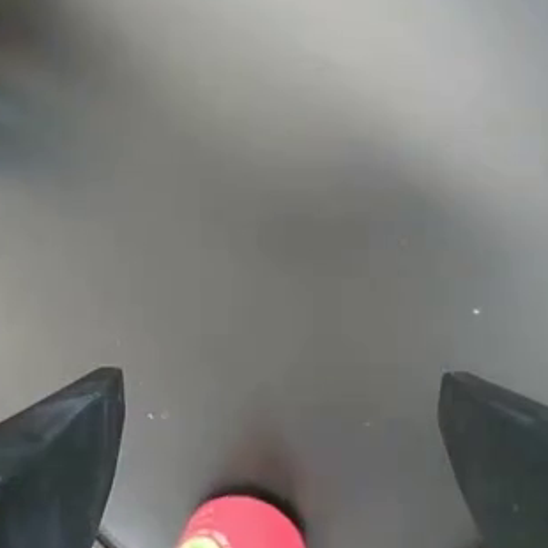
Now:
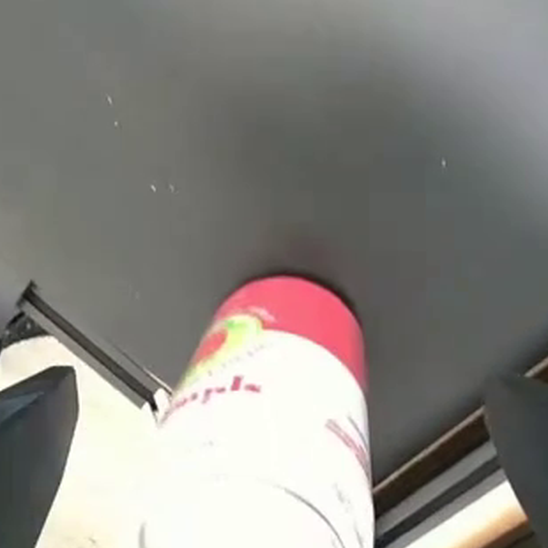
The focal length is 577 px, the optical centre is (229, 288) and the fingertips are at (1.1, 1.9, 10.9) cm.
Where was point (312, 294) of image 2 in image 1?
[266, 520]
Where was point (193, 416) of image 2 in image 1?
out of view
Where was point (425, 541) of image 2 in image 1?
out of view
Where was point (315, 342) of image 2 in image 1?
out of view
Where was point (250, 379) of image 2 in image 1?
out of view
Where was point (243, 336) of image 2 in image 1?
out of view
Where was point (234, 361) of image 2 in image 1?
out of view
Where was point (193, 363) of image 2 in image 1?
out of view
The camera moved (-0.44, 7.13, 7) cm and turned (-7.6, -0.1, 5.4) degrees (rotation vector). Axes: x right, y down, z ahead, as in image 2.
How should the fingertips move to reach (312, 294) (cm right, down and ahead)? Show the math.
In image 1: (266, 520)
Lens distortion: small
With the camera's turn undone = (266, 520) rotated by (7.6, 0.1, -5.4) degrees = (283, 431)
Shift in y = 431 - 294 = 137 px
Pixels from centre = 431 - 288 = 143 px
Depth = (focal length * move down - pixels from centre * move ahead) / shift = (577 * 7.13 - 143 * 7) / 137 = (4114.01 - 1001) / 137 = 3113.01 / 137 = 22.7 cm
Right of the camera = (x - centre x) * depth / focal length = (312 - 229) * 22.7 / 577 = 3.3 cm
Down from the camera = (y - centre y) * depth / focal length = (294 - 288) * 22.7 / 577 = 0.2 cm
From the fingertips = (right, down, depth) - fingertips = (3.3, 0.2, 22.7) - (1.1, 1.9, 10.9) = (2.2, -1.7, 11.8) cm
Between the fingers? no
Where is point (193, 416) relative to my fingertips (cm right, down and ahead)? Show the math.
In image 1: out of view, so can't triangulate
Depth ~ 16.3 cm
Right of the camera = (x - centre x) * depth / focal length = (193 - 229) * 16.3 / 577 = -1.0 cm
Down from the camera = (y - centre y) * depth / focal length = (416 - 288) * 16.3 / 577 = 3.6 cm
From the fingertips = (right, down, depth) - fingertips = (-1.0, 3.6, 16.3) - (1.1, 1.9, 10.9) = (-2.1, 1.7, 5.4) cm
Between the fingers? no
